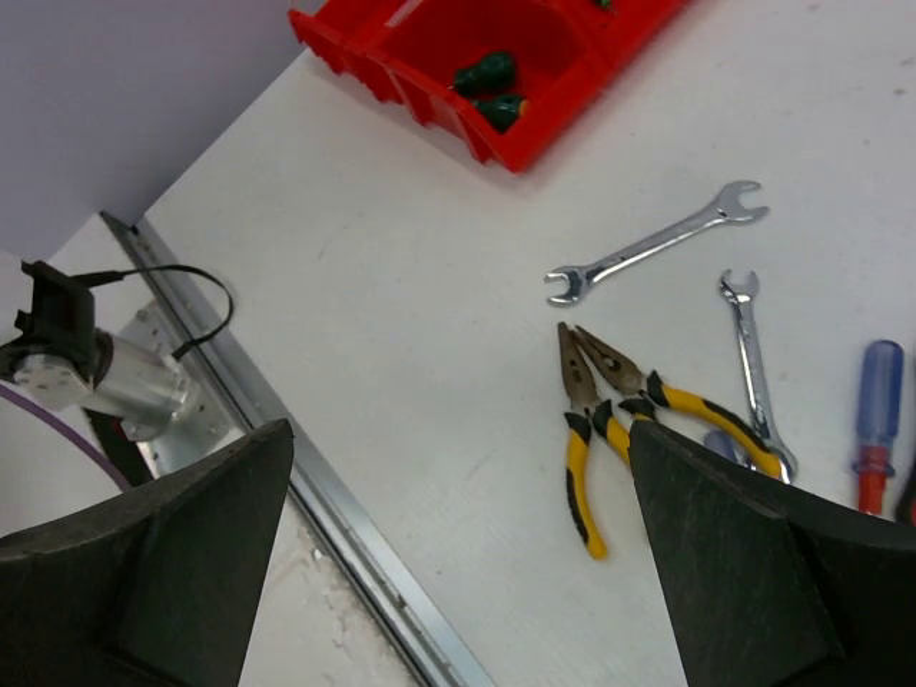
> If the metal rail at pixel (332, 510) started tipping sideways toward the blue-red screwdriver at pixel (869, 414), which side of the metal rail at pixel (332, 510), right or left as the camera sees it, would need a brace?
Right
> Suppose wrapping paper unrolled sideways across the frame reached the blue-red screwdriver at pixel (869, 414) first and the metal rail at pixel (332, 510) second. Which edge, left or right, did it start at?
Right
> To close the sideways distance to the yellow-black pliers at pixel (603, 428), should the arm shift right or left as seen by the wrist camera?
Right
